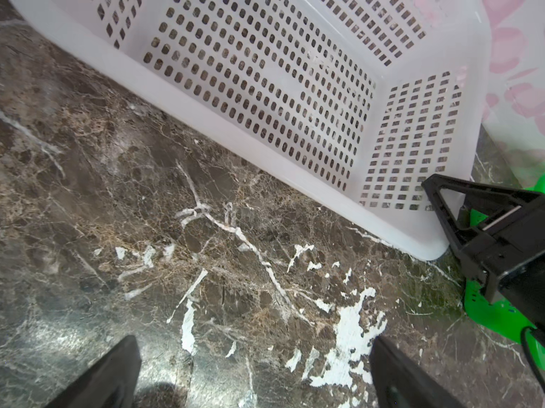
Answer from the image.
the white basket @ (326, 88) forward offset from the fingertips along the tool axis: 26.4 centimetres
planar fingertip move to the white basket @ (326, 88): right 9.5 centimetres; up 8.5 centimetres
